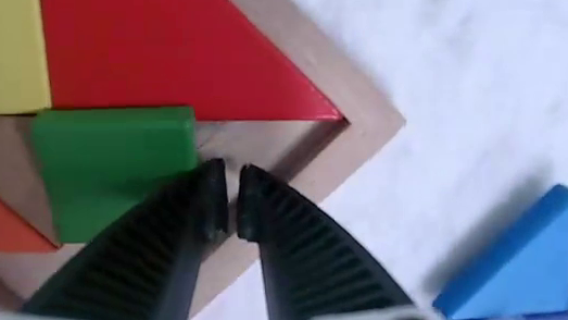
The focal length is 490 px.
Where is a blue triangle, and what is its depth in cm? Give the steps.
Pixel: (525, 262)
Edges: (494, 238), (560, 312)
Apparent span = sqrt((560 - 494)**2 + (312 - 238)**2) = 99 px
Real span ~ 2.5 cm
Depth = focal length * real span / apparent span = 490 * 2.5 / 99 = 12.4 cm
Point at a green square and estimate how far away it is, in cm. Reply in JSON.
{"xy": [112, 165], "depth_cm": 11.4}
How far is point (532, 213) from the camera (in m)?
0.12
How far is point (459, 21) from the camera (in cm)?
11.5
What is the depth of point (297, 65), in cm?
11.0
